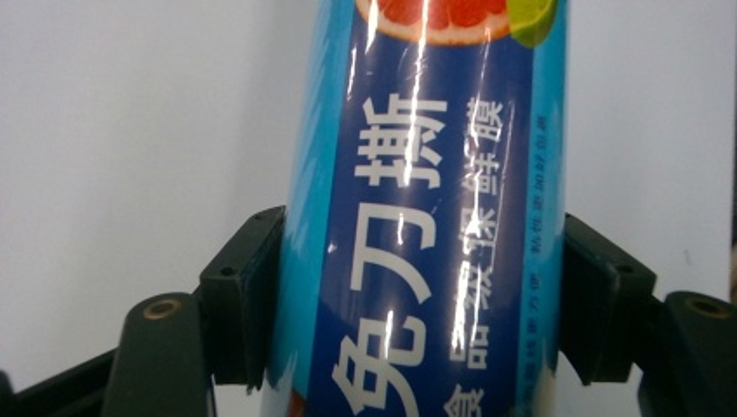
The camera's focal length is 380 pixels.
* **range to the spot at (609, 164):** 13.1 centimetres.
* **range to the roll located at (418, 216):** 6.3 centimetres.
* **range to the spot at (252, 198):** 13.9 centimetres.
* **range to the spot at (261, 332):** 7.6 centimetres.
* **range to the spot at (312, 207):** 7.0 centimetres.
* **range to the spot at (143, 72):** 15.7 centimetres.
